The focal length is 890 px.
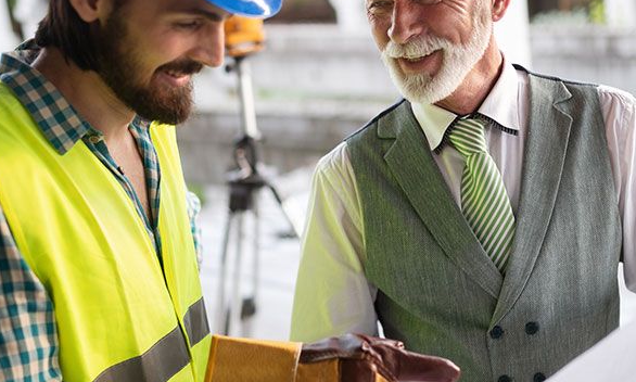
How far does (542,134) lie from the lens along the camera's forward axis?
4.89ft

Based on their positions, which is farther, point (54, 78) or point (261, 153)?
point (261, 153)

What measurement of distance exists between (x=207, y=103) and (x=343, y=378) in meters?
11.2

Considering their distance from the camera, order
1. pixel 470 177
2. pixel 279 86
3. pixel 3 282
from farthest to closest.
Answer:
pixel 279 86
pixel 470 177
pixel 3 282

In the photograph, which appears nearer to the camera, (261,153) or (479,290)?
(479,290)

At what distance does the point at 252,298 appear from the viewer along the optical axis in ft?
12.9

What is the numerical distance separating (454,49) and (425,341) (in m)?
0.49

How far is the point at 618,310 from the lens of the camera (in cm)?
154

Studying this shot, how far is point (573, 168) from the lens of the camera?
1.46 m

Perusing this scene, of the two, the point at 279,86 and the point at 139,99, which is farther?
the point at 279,86

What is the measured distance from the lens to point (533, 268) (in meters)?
1.41

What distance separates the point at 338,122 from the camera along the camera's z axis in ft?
31.3

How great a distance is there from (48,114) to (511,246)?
746mm

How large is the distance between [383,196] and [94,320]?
53cm

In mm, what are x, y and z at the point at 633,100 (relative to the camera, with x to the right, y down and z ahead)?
(521, -151, 1499)

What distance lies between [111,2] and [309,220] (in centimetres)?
54

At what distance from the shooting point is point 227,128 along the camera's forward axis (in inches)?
419

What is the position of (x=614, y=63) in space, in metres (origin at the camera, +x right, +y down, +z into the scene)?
(3.05, -1.32, 9.31)

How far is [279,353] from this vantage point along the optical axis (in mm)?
1057

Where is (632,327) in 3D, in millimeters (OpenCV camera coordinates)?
(401, 174, 1166)

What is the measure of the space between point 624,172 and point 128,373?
85 cm

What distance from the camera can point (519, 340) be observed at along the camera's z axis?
142cm

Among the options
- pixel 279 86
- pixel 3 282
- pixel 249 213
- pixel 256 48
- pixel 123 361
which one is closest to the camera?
pixel 3 282
